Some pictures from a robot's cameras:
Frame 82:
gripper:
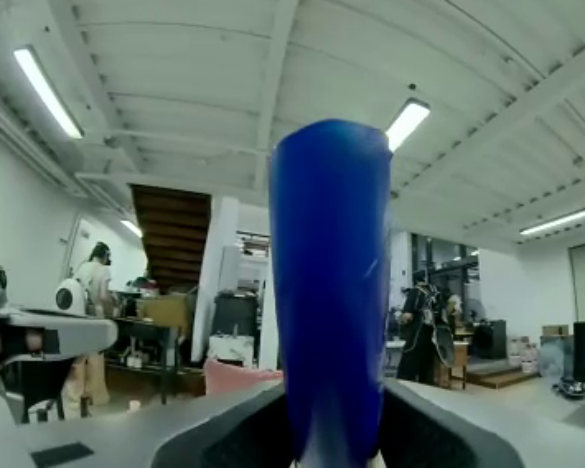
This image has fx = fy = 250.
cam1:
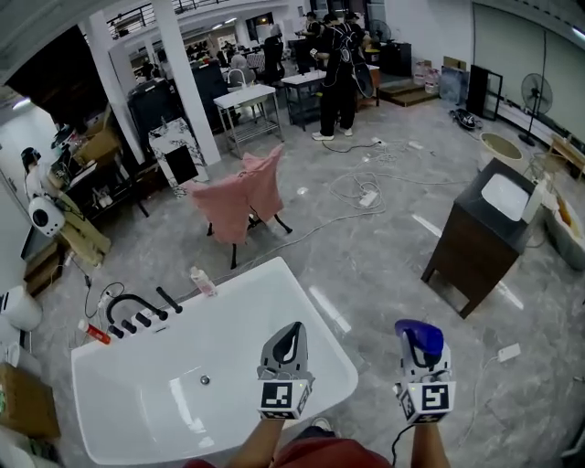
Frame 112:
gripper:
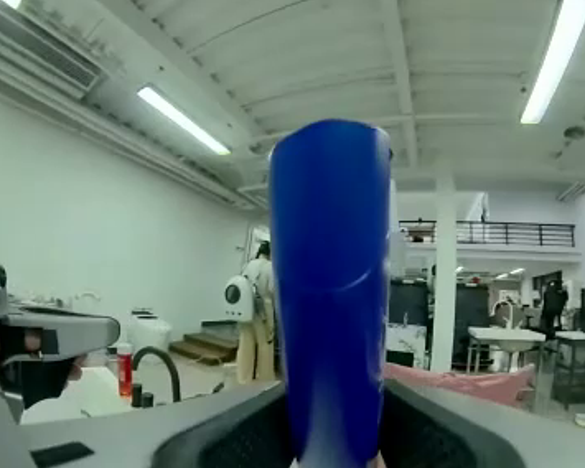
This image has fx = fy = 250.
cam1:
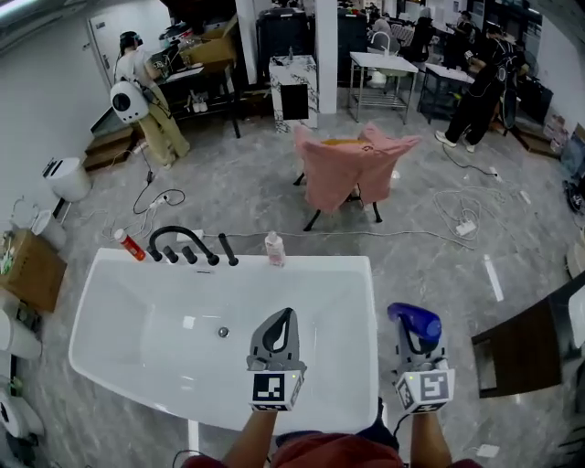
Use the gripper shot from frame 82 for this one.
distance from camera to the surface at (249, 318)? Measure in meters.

Approx. 3.24m.

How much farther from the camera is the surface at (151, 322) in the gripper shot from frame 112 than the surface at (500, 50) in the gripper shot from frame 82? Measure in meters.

1.89m.

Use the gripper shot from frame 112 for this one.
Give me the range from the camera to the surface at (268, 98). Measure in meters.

Approx. 2.44m.

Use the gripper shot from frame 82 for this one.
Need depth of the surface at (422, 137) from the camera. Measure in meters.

Approx. 2.23m.

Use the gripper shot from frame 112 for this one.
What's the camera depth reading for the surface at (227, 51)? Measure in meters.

Approx. 1.92m.

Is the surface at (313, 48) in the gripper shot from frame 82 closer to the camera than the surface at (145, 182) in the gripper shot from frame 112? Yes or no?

Yes.

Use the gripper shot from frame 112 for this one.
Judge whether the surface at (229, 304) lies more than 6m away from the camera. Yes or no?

No.

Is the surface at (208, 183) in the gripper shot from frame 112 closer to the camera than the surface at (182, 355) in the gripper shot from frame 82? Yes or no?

No.

